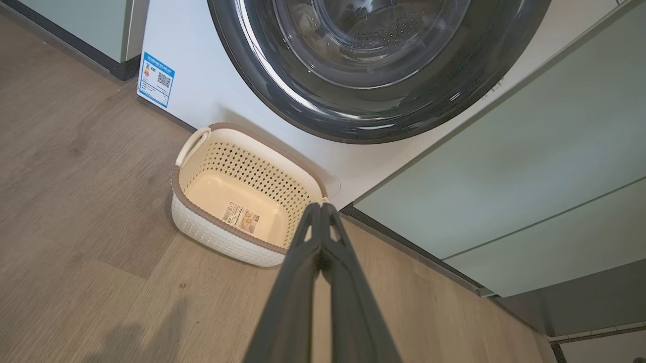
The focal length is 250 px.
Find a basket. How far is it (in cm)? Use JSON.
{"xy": [245, 189], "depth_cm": 59.3}
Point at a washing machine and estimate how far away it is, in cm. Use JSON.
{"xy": [353, 78], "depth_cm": 44.1}
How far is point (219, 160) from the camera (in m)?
0.546
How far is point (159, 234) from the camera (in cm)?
44.4
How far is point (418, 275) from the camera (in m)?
0.856
